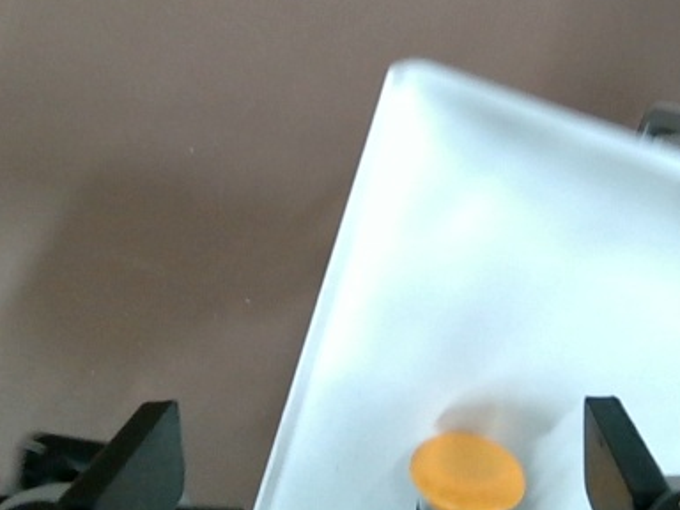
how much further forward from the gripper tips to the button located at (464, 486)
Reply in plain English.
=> The button located at (464, 486) lies ahead of the gripper tips, along the gripper axis, by 1.8 in.
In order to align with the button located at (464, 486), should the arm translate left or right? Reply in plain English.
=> To bring the tool in line with the button located at (464, 486), nudge it right.
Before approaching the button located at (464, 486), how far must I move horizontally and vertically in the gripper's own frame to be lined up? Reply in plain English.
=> Aligning the claw with the button located at (464, 486) in the gripper's own frame takes 0.9 in right and 1.9 in down.
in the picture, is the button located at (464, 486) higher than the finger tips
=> No.
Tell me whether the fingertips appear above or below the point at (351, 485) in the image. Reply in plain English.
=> The fingertips appear above the point at (351, 485) in the image.
